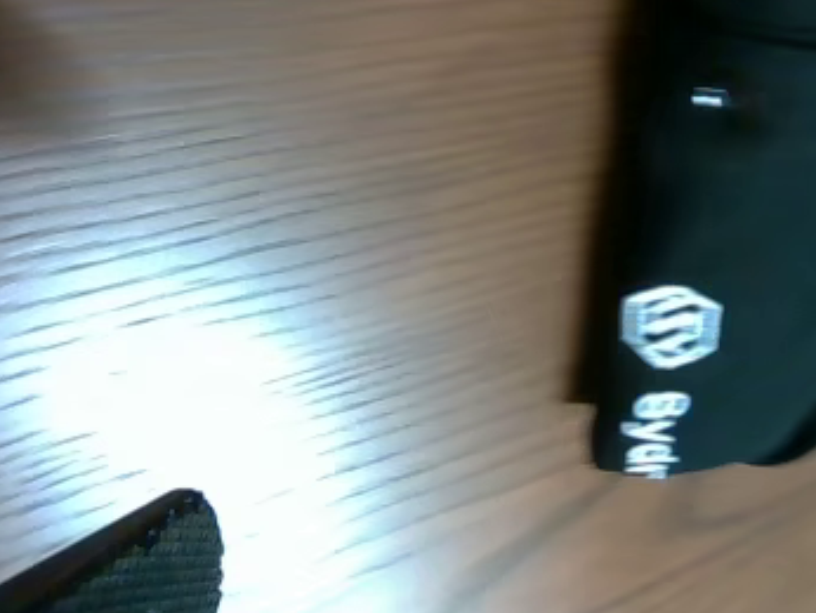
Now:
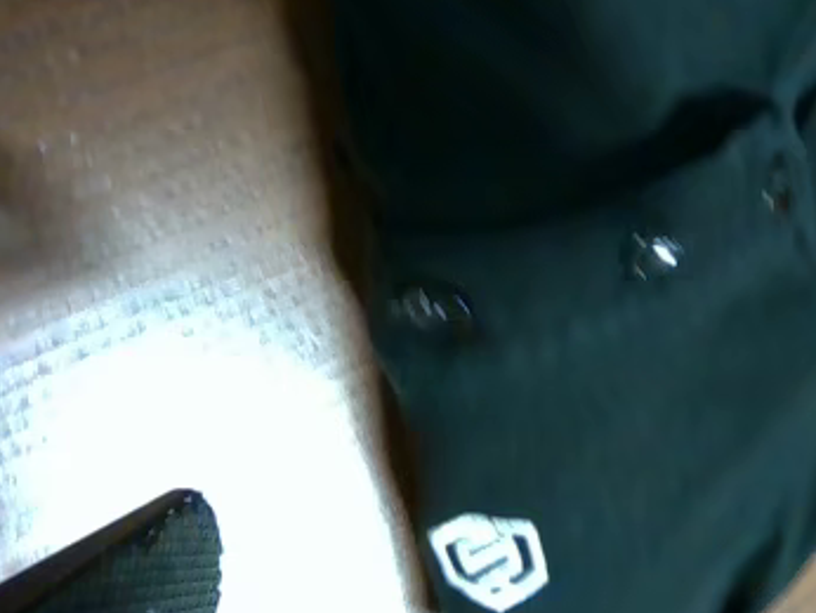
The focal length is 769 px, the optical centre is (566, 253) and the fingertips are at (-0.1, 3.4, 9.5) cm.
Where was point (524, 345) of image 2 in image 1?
[778, 142]
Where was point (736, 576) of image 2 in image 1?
[814, 408]
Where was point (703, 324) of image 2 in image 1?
out of view
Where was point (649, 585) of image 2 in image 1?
[769, 386]
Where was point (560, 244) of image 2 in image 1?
out of view
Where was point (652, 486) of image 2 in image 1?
[801, 301]
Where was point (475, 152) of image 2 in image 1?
out of view
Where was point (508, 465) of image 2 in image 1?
[727, 242]
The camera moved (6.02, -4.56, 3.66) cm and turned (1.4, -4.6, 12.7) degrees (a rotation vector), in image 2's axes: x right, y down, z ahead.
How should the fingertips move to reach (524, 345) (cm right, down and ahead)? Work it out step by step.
Match in image 1: (778, 142)
Lens distortion: small
Without the rotation = (778, 142) rotated by (-1.4, 4.6, -12.7) degrees = (816, 107)
Disparity in x = 816 - 524 = 292 px
Pixels from centre = 816 - 566 = 250 px
Depth = (focal length * move right - pixels from centre * move ahead) / disparity = (769 * 6.02 - 250 * 3.66) / 292 = (4629.38 - 915) / 292 = 3714.38 / 292 = 12.7 cm
Right of the camera = (x - centre x) * depth / focal length = (524 - 566) * 12.7 / 769 = -0.7 cm
Down from the camera = (y - centre y) * depth / focal length = (345 - 253) * 12.7 / 769 = 1.5 cm
From the fingertips = (right, down, depth) - fingertips = (-0.7, 1.5, 12.7) - (-0.1, 3.4, 9.5) = (-0.6, -1.9, 3.2) cm
Is that point where the fingertips would close? no
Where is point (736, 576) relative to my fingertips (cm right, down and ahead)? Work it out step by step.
Match in image 1: (814, 408)
Lens distortion: small
Without the rotation = (814, 408) rotated by (-1.4, 4.6, -12.7) degrees = (917, 365)
Disparity in y = 365 - 576 = -211 px
Pixels from centre = 365 - 253 = 112 px
Depth = (focal length * move down - pixels from centre * move ahead) / disparity = (769 * (-4.56) - 112 * 3.66) / (-211) = (-3506.64 - 409.92) / (-211) = -3916.56 / (-211) = 18.6 cm
Right of the camera = (x - centre x) * depth / focal length = (736 - 566) * 18.6 / 769 = 4.1 cm
Down from the camera = (y - centre y) * depth / focal length = (576 - 253) * 18.6 / 769 = 7.8 cm
From the fingertips = (right, down, depth) - fingertips = (4.1, 7.8, 18.6) - (-0.1, 3.4, 9.5) = (4.2, 4.4, 9.1) cm
Is that point where the fingertips would close? no
